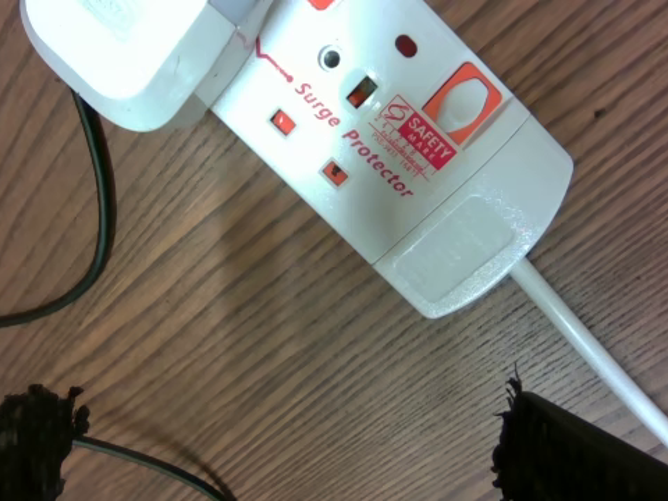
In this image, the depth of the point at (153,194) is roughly 0.171m.
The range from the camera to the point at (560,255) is 0.169m.
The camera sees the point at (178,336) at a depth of 0.189m.
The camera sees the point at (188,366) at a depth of 0.194m.
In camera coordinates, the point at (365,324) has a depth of 0.182m.
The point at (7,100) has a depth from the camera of 0.163m.
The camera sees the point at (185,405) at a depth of 0.200m.
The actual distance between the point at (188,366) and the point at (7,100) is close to 0.130m.
